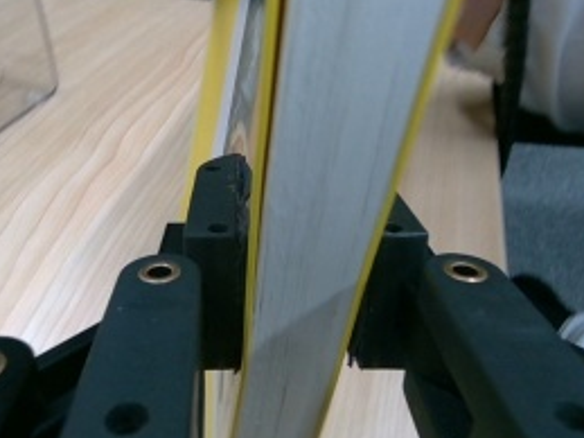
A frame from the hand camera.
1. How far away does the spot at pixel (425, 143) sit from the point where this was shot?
33.8 cm
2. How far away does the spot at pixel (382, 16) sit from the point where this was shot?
5.5 cm
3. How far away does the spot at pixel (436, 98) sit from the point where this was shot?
38.4 cm
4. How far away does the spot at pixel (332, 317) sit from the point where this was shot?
8.0 cm
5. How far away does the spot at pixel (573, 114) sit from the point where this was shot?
32.5 cm
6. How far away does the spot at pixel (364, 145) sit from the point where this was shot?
6.4 cm
